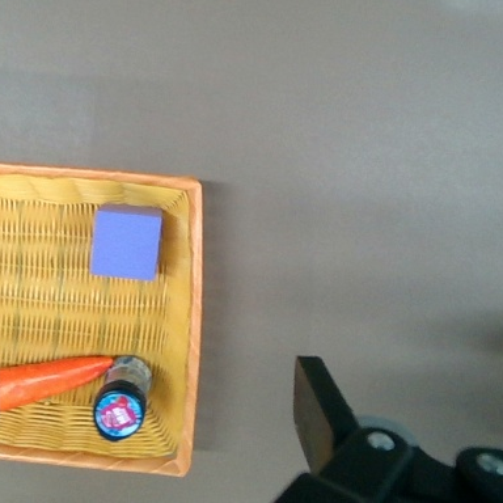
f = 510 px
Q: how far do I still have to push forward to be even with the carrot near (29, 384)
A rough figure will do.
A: 33 cm
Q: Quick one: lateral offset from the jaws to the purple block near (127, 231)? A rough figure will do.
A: Left 4 cm
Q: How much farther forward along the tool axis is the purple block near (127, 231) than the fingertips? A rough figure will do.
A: 30 cm
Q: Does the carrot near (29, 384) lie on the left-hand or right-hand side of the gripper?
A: Left
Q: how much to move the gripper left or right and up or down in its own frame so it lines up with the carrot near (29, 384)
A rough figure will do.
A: Left 14 cm and down 16 cm
